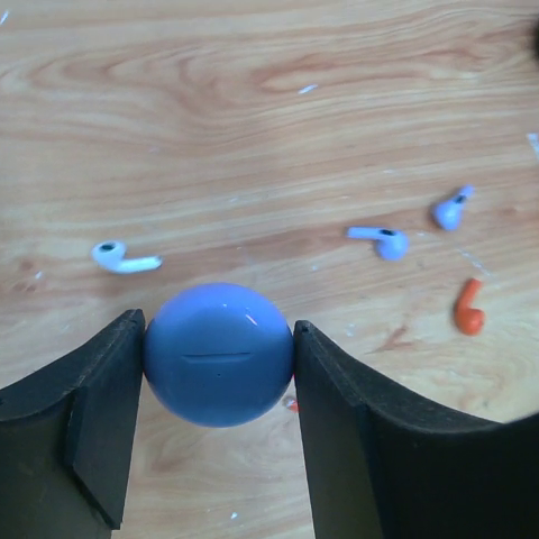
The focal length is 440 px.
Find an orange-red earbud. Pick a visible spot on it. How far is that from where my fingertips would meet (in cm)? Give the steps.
Where the fingertips would meet: at (219, 328), depth ≈ 14.9 cm
Orange-red earbud: at (467, 317), depth ≈ 24.2 cm
Ahead = object depth - fingertip depth = 24.2 - 14.9 = 9.3 cm
Right of the fingertips ≈ 13.7 cm
Down from the fingertips ≈ 0.6 cm
Distance = √(ahead² + right² + down²) = √(9.3² + 13.7² + 0.6²) = 16.6 cm
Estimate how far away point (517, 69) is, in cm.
27.9
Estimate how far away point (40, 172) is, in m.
0.217
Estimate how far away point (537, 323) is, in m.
0.257
